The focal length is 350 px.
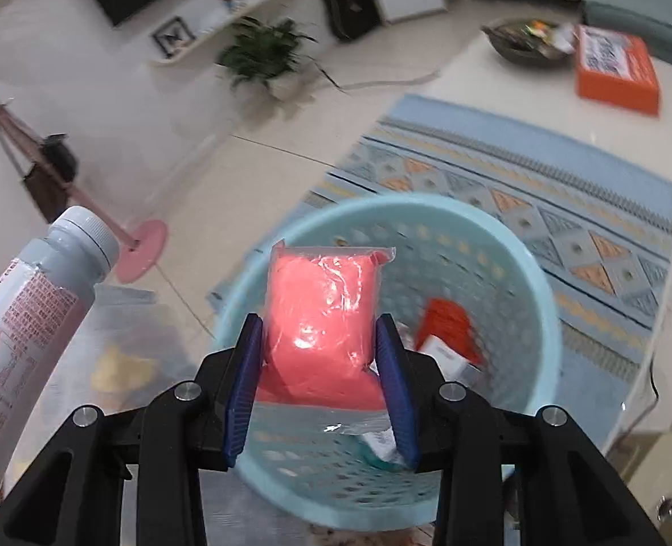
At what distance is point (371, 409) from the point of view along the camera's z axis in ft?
0.37

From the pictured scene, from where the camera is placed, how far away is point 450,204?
274 mm

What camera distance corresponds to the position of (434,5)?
5.997ft

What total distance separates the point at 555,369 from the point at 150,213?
77.69 inches

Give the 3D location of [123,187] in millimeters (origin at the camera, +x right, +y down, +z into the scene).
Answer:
(-1117, -429, 1559)

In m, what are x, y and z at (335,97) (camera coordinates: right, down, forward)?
(0.001, -0.906, 1.660)

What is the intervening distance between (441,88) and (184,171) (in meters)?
1.50

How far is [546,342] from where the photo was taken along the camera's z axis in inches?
7.56

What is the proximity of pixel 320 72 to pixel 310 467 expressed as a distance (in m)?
2.13

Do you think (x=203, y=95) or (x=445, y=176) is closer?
(x=445, y=176)

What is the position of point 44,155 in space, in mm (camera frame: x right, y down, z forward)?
(-1191, -450, 998)

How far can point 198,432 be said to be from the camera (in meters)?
0.07

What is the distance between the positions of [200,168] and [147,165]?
0.31 metres

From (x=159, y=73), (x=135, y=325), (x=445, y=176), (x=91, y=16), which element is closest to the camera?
(x=135, y=325)

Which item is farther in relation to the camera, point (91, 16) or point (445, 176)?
point (91, 16)

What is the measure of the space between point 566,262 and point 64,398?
63.4 cm

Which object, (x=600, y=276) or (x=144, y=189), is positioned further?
(x=144, y=189)

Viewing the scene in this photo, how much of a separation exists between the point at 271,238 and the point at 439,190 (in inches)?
13.53

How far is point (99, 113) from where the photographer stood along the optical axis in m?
1.28

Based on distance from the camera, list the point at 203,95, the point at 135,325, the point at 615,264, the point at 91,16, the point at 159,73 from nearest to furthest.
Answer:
1. the point at 135,325
2. the point at 615,264
3. the point at 91,16
4. the point at 159,73
5. the point at 203,95

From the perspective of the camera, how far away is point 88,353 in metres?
0.22

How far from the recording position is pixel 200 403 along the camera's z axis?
7.6cm

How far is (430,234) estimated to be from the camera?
0.31 m
